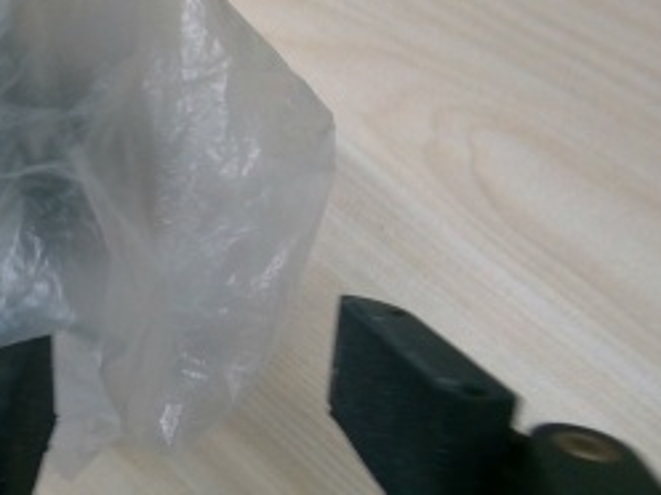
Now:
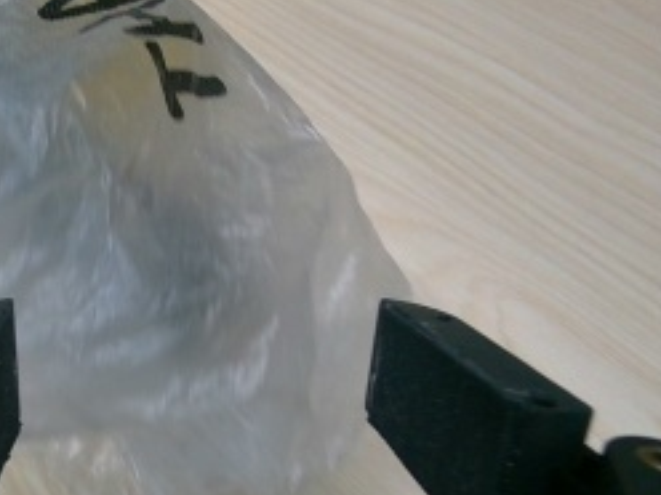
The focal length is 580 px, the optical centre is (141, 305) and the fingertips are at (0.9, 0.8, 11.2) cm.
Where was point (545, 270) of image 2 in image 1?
[528, 85]
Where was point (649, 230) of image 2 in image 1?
out of view
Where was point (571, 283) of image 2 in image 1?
[562, 98]
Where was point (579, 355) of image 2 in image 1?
[573, 189]
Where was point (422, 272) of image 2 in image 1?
[371, 111]
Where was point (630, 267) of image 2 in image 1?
[638, 65]
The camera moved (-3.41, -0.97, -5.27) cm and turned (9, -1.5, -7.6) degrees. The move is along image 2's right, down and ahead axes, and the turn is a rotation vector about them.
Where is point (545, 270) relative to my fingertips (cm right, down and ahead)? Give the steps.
In image 1: (528, 85)
Lens distortion: small
Without the rotation = (528, 85) rotated by (-9, 1.5, 7.6) degrees = (554, 233)
Disparity in y = 233 − 270 = -37 px
Pixels from centre = 233 − 305 = -72 px
Depth = (focal length × move down − pixels from centre × move ahead) / disparity = (580 × (-0.97) − (-72) × (-5.27)) / (-37) = (-562.6 − 379.44) / (-37) = -942.04 / (-37) = 25.5 cm
Right of the camera ≈ 17.9 cm
Down from the camera ≈ -1.6 cm
From the fingertips = (right, down, depth) − fingertips = (17.9, -1.6, 25.5) − (0.9, 0.8, 11.2) = (17.0, -2.4, 14.3) cm
Between the fingers? no
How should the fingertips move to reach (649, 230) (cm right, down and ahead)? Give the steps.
In image 1: out of view, so can't triangulate
Depth by eye ≈ 25.1 cm
Right of the camera ≈ 22.2 cm
Down from the camera ≈ -3.3 cm
From the fingertips = (right, down, depth) − fingertips = (22.2, -3.3, 25.1) − (0.9, 0.8, 11.2) = (21.3, -4.1, 13.9) cm
Between the fingers? no
